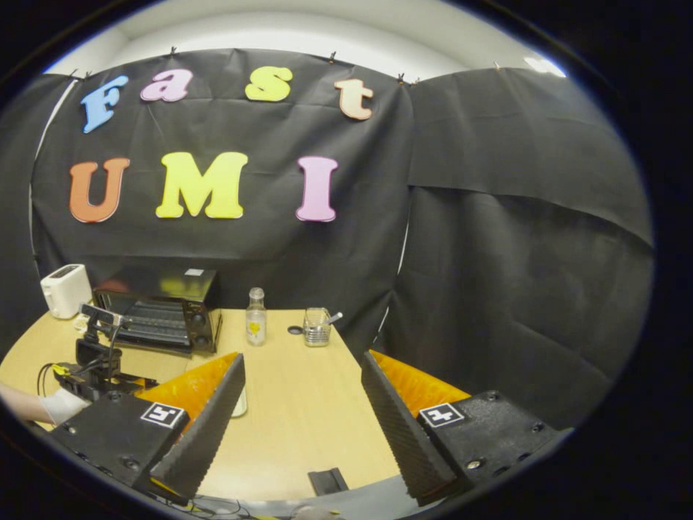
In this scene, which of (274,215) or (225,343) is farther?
(274,215)

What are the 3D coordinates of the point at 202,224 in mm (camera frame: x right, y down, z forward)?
(-539, -161, 762)

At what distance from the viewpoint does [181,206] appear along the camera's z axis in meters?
0.71

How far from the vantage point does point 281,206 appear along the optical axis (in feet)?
2.85

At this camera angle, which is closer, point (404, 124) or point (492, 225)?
point (492, 225)

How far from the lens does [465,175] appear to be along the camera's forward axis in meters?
0.75

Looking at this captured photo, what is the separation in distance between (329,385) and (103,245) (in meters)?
0.93

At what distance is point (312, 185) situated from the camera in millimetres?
890

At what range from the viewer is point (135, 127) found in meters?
0.50

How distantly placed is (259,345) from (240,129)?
932 millimetres

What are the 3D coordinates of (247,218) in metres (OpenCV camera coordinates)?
(-0.370, -0.184, 0.827)

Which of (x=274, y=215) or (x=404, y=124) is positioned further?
(x=404, y=124)

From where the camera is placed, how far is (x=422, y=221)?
975 mm

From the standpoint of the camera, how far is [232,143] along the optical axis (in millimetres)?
760

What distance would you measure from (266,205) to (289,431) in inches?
32.72

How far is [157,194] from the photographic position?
0.66 meters

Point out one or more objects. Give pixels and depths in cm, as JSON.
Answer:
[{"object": "oven", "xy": [158, 308], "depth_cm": 54.5}]

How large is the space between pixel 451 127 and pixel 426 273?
72.6cm
